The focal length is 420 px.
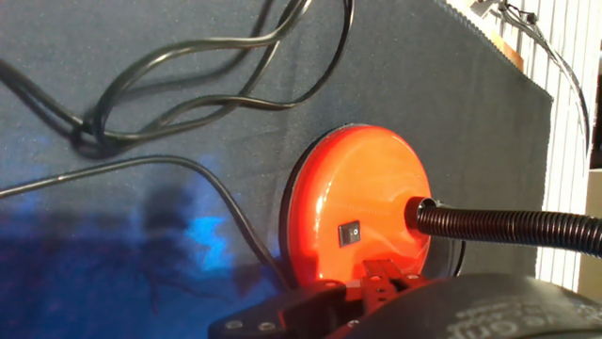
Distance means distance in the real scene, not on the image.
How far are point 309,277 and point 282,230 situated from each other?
0.035 m

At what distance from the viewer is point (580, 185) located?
656 mm

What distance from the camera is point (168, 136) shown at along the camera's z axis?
8.93 inches

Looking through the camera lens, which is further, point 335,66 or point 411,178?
point 411,178

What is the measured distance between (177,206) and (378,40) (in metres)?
0.204

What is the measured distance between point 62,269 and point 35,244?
0.055 feet

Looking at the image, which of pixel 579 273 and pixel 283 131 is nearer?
pixel 283 131

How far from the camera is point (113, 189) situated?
21.0cm

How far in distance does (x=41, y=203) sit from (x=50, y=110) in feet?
0.137

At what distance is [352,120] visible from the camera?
31.9 cm

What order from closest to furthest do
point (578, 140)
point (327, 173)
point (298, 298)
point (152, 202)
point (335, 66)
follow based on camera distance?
point (298, 298) < point (152, 202) < point (327, 173) < point (335, 66) < point (578, 140)

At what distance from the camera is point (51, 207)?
192 millimetres

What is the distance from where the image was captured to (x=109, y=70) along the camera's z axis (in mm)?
207

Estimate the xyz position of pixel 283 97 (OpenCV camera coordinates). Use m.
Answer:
(-0.015, -0.048, 0.276)

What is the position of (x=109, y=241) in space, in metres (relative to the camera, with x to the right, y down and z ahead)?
(-0.097, 0.034, 0.209)

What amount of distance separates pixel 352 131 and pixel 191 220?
0.408 ft

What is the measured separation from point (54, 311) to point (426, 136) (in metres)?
0.307

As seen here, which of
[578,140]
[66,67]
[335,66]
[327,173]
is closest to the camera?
[66,67]

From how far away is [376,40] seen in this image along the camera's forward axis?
333 millimetres

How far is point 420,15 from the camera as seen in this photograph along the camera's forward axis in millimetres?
369

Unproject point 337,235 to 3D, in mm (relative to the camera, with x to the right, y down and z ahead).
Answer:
(19, 41, 273)

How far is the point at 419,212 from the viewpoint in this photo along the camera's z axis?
0.315 m

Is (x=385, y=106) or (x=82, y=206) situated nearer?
(x=82, y=206)
